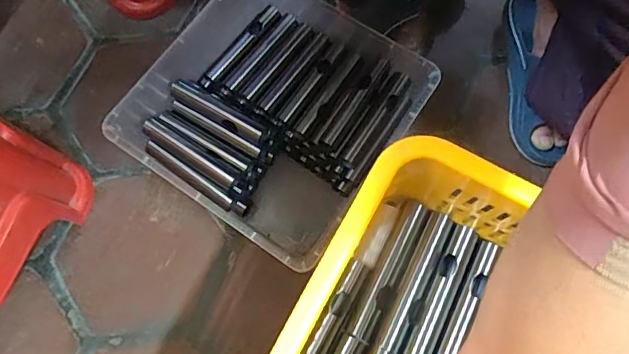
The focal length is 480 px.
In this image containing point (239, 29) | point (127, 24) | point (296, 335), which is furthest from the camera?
point (127, 24)

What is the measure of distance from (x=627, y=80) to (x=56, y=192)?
2.127ft

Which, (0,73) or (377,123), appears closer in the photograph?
(377,123)

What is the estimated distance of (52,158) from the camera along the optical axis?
64.5 cm

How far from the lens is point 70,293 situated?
0.647 meters

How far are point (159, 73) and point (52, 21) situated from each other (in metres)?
0.301

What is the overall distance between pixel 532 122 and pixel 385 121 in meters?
0.225

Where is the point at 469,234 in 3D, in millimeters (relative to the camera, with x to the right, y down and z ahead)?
(151, 56, 477)

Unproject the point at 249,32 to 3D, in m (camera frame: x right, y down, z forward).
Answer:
(-0.090, -0.199, 0.659)

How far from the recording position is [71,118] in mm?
707

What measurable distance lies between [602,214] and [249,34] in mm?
559

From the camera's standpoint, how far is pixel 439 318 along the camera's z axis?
0.458 m

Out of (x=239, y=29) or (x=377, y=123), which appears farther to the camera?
(x=239, y=29)

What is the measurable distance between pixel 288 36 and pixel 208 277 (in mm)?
344

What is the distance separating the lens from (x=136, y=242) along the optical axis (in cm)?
66.4

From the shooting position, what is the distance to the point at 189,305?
64.2 centimetres

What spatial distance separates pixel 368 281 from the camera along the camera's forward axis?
0.469 m

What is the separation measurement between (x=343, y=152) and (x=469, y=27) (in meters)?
0.331

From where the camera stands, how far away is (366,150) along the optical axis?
1.989 ft

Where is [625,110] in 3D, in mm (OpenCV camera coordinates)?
(122, -26, 191)

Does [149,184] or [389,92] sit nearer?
[389,92]

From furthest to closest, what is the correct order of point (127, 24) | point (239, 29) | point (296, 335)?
point (127, 24) > point (239, 29) > point (296, 335)

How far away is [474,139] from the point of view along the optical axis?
2.355ft
